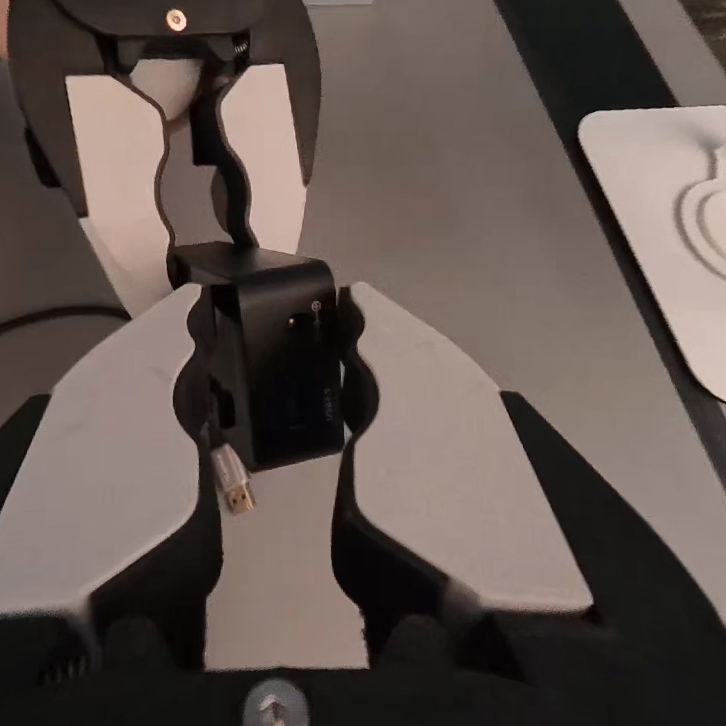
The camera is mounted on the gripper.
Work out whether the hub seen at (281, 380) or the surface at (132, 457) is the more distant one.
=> hub seen at (281, 380)
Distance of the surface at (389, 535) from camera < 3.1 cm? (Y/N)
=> N
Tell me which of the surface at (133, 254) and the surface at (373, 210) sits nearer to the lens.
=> surface at (133, 254)
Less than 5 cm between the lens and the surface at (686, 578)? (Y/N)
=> N
